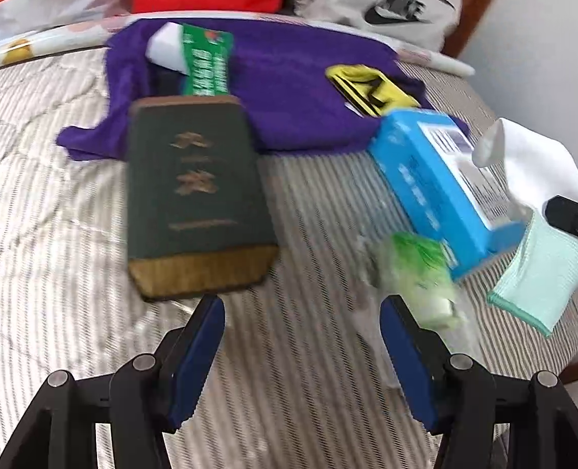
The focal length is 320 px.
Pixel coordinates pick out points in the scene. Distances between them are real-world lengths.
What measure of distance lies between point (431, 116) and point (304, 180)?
14.1cm

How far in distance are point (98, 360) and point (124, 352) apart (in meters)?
0.019

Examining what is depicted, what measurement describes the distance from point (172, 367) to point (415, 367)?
0.068m

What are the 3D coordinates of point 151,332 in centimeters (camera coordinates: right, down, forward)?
(-8.3, 6.0, 17.0)

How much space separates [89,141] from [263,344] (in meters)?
0.192

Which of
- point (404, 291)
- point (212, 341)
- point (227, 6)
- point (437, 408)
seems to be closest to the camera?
point (437, 408)

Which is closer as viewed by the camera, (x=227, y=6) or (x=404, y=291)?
(x=404, y=291)

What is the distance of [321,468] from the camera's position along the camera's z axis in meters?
0.150

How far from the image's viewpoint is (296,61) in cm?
35.6

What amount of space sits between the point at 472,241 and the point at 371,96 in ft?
0.642

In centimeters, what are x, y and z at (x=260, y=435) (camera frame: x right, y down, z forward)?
(-1.8, 11.7, 15.6)

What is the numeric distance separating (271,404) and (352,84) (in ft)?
1.062

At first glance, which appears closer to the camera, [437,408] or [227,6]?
[437,408]

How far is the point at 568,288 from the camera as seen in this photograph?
13.7cm

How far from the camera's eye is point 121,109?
0.646 feet

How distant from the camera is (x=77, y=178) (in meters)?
0.207

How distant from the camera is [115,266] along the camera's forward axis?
0.604 feet

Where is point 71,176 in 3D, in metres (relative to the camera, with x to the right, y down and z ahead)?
(-0.177, -0.044, 0.206)

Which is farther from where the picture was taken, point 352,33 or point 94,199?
point 352,33

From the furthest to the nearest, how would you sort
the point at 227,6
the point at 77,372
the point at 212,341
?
the point at 227,6
the point at 77,372
the point at 212,341

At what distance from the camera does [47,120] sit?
0.225 metres

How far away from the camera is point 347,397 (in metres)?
0.178

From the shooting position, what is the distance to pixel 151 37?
10.88 inches
